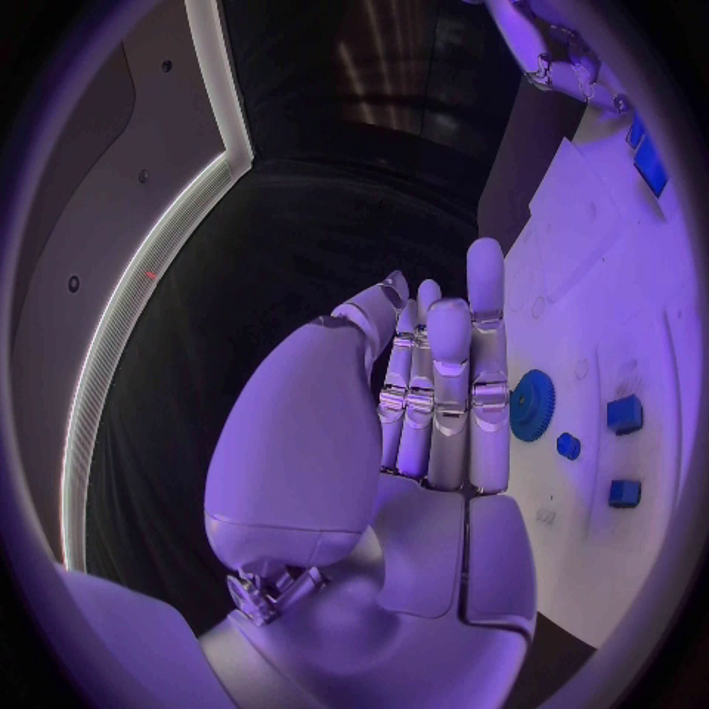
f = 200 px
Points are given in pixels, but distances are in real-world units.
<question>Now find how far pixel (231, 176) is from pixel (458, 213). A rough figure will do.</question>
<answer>1492 millimeters</answer>
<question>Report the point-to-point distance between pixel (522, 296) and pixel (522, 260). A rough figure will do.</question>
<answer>54 millimeters</answer>
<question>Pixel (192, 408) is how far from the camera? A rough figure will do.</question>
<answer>602 millimeters</answer>
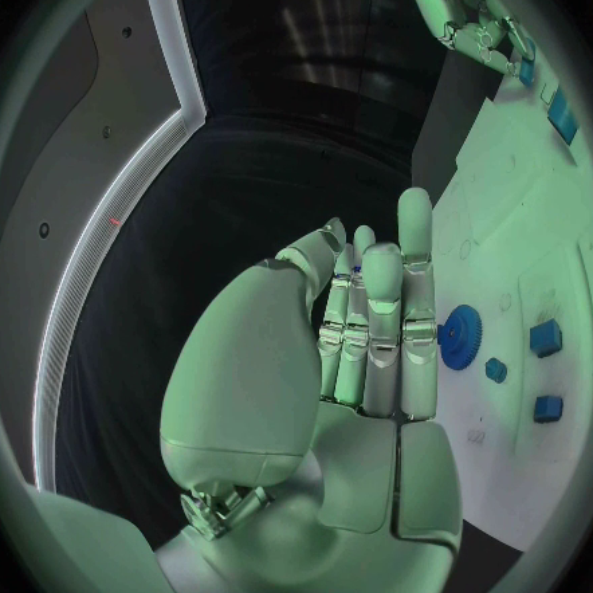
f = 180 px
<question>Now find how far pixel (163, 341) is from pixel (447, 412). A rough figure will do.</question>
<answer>852 millimeters</answer>
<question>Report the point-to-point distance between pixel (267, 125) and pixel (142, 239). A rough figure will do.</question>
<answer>962 millimeters</answer>
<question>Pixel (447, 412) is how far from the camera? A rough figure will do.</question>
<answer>153 millimeters</answer>
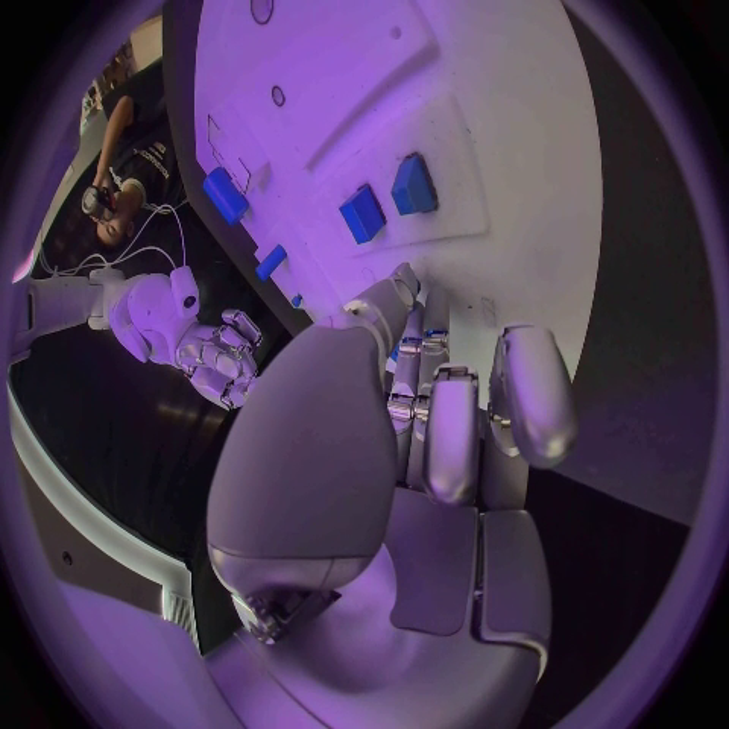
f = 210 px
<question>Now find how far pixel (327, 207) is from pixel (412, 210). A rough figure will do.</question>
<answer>91 millimeters</answer>
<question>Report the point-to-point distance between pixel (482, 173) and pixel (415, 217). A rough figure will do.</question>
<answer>45 millimeters</answer>
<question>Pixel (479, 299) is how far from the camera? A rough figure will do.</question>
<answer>121 millimeters</answer>
